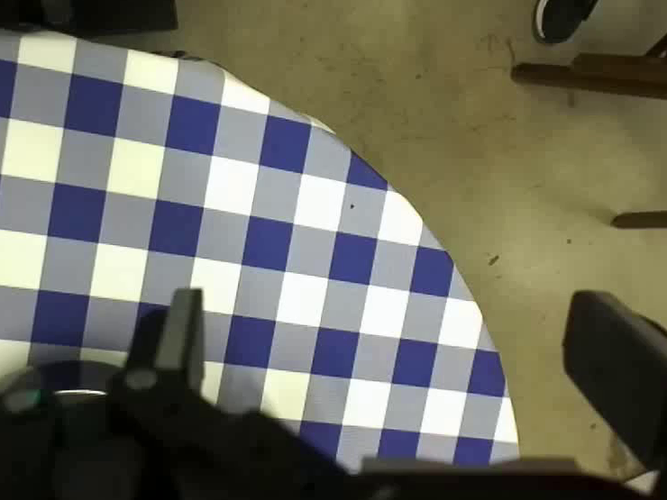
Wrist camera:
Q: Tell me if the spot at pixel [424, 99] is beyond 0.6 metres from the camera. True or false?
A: True.
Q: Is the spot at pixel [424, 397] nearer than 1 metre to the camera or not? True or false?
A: True.
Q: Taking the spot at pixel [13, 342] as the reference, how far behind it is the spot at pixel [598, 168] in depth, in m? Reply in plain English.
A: My estimate is 1.09 metres.
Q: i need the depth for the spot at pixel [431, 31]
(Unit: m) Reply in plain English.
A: Maybe 1.42 metres.
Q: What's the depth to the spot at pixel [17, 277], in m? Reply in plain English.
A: Roughly 0.50 metres.
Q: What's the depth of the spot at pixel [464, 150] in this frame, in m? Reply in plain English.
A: Approximately 1.47 metres.
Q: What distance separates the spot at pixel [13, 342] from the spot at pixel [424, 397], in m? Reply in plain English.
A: Around 0.37 metres, point to point.
